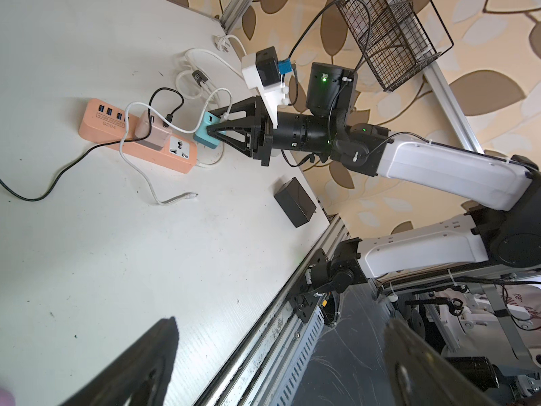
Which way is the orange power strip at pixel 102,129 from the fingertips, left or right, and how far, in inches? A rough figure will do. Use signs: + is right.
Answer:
-10
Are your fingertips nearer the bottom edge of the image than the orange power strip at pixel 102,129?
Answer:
yes
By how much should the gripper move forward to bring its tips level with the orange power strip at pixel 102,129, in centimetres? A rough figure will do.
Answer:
26
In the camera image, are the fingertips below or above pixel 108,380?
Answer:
above
